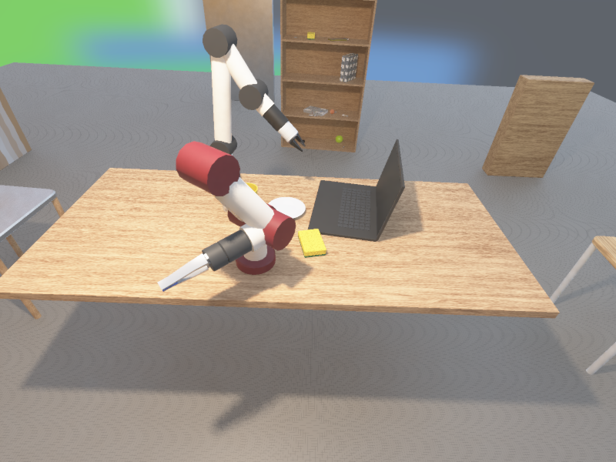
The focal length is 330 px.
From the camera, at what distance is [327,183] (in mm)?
1379

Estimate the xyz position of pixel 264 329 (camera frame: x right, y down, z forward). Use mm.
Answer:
(-207, 468, 1590)

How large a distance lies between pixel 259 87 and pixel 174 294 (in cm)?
72.9

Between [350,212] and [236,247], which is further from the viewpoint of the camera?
[350,212]

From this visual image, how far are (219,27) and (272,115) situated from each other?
0.991 ft

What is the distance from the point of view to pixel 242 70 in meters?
1.097

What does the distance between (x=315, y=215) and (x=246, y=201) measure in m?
0.476

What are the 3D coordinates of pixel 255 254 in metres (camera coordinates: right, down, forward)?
(-0.151, 0.067, 0.954)

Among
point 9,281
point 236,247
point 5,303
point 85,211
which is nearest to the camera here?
point 236,247

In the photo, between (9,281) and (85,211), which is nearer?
(9,281)

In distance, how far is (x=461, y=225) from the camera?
1.213 meters

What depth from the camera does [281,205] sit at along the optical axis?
125.1 centimetres

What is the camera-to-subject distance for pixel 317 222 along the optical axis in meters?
1.166

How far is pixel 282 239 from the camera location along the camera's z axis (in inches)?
32.79

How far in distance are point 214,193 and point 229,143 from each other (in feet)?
2.110

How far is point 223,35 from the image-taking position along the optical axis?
1013mm

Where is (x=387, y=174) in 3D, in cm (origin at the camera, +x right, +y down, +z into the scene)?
(29.1, -20.7, 122.0)

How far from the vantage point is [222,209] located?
1222 millimetres

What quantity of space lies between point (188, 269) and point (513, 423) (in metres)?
1.382

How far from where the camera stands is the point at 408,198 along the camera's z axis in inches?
52.78

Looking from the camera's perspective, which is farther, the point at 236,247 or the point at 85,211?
the point at 85,211

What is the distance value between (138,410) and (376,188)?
4.156 ft

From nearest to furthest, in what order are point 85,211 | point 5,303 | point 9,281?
point 9,281 → point 85,211 → point 5,303
